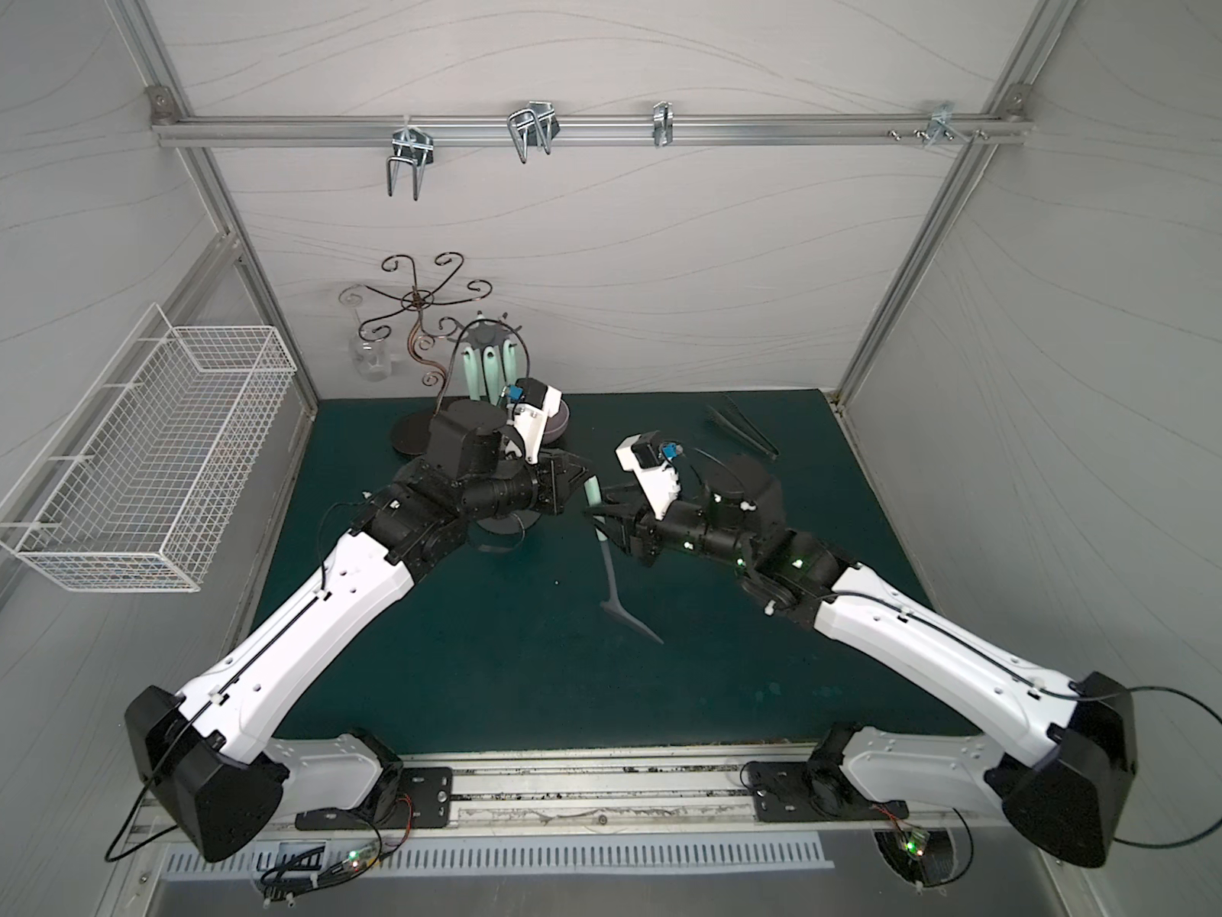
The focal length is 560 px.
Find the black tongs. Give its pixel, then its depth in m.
(758, 442), 1.159 m
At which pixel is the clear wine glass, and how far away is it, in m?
(366, 354), 1.007 m
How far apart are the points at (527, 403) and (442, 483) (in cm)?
14.0
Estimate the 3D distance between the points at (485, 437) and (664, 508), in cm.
22.4
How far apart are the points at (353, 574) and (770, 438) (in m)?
0.930
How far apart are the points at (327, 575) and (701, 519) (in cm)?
37.8
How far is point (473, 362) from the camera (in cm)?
74.4
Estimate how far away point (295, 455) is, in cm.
119.8
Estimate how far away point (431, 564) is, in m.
0.517
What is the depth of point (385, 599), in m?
0.476
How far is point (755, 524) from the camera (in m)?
0.544
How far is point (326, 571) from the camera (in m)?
0.459
